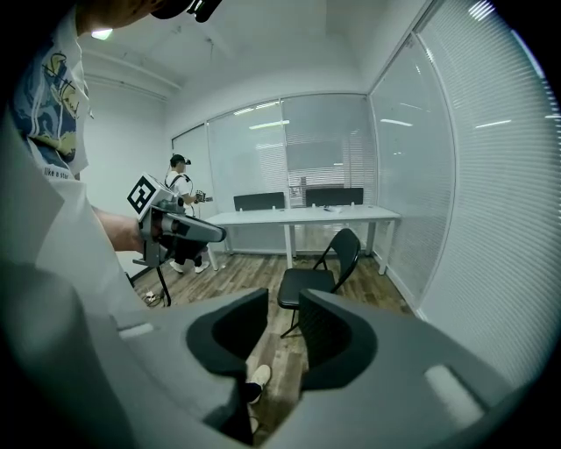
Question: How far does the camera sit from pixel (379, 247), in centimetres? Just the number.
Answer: 159.0

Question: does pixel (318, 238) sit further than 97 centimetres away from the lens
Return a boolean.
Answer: True

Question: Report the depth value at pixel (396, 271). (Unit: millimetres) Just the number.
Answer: 1143

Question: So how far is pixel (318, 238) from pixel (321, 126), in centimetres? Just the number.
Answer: 160.5

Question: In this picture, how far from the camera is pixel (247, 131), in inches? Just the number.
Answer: 65.6

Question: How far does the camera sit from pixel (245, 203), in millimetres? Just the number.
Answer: 1957

